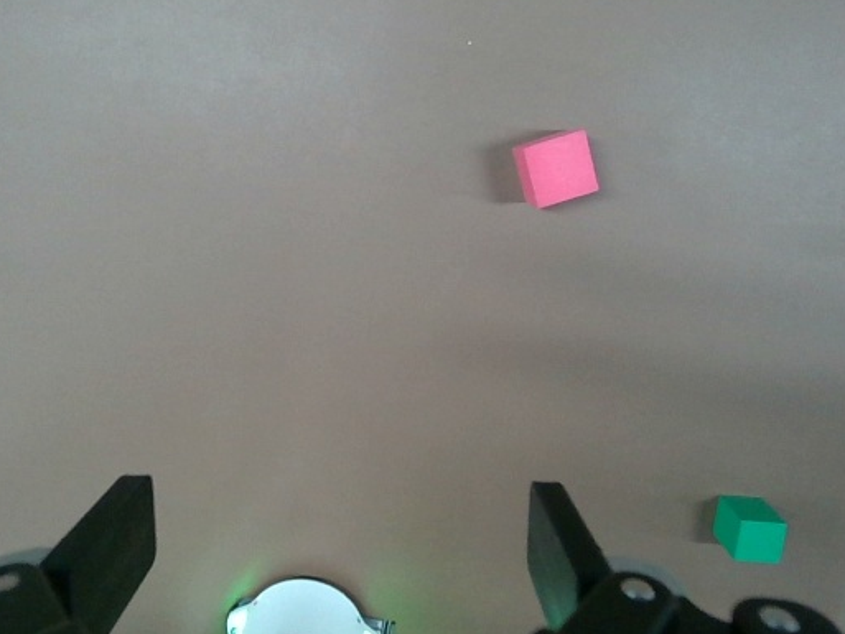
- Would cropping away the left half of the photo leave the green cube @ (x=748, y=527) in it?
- Yes
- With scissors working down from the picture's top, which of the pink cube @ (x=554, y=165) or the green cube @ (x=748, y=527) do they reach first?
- The pink cube
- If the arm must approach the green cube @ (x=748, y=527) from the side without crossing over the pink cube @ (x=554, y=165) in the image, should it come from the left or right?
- Right
